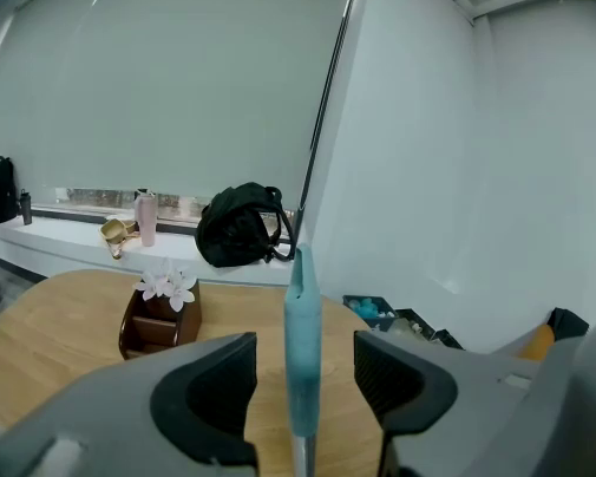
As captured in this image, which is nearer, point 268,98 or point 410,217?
point 268,98

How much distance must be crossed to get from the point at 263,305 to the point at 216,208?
403mm

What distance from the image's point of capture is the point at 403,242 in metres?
0.94

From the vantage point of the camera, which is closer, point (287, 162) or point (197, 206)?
point (287, 162)

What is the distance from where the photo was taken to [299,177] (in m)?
0.94

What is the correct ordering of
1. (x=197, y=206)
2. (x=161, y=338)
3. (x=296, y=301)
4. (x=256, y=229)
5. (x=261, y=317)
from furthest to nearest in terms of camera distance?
(x=197, y=206) > (x=256, y=229) > (x=261, y=317) > (x=161, y=338) > (x=296, y=301)

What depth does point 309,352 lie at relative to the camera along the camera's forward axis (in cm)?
7.5

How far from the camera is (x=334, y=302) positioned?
20.95 inches

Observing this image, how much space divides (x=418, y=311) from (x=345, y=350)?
124.4cm

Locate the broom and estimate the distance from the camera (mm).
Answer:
(302,338), 75 mm

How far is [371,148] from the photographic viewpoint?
73.0 cm

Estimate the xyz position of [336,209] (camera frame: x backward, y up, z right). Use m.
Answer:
(-0.789, 0.132, 0.175)

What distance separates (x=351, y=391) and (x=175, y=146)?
112.0 centimetres

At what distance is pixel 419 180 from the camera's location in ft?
2.74

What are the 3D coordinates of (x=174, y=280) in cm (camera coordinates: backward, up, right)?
(-26.7, -7.0, -21.3)

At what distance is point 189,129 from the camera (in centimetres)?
72.2

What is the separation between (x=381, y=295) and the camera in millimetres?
1042

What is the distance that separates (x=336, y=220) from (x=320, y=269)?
0.850 feet
